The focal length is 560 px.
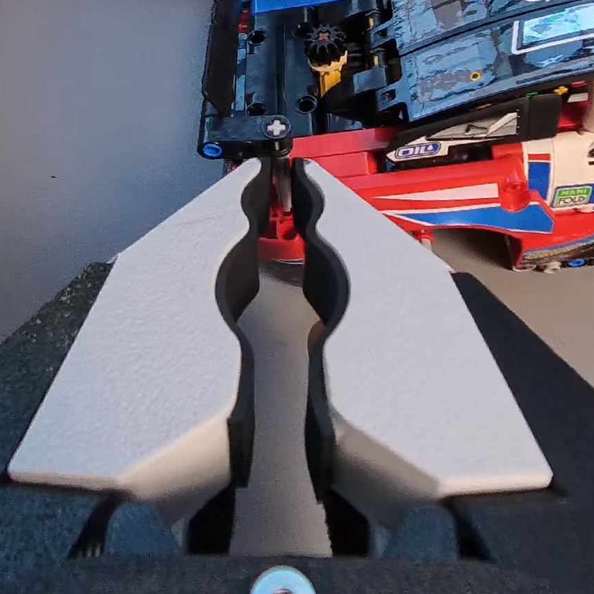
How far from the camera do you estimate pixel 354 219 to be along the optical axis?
0.11 meters

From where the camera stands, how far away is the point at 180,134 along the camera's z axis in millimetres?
234

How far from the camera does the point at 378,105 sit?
15.8cm

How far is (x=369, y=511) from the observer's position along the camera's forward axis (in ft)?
0.26

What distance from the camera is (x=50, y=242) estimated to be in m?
0.23

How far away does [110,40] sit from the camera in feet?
0.86

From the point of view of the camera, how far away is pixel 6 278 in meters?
0.23

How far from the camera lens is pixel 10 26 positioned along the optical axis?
0.911 feet

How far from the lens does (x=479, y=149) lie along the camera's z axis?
0.501 feet
